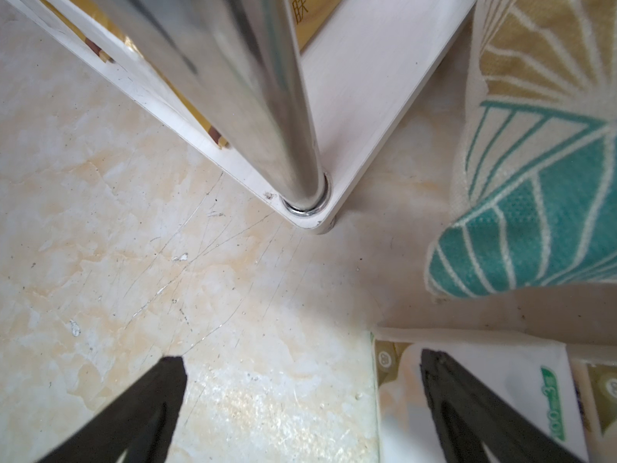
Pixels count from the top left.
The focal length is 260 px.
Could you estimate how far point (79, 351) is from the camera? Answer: 22.4 centimetres.
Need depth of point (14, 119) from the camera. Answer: 29.8 centimetres.
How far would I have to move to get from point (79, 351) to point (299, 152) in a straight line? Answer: 26.9 centimetres.
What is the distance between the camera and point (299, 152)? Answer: 9.4 centimetres.
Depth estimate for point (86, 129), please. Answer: 27.5 centimetres.
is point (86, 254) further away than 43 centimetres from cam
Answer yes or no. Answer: No.
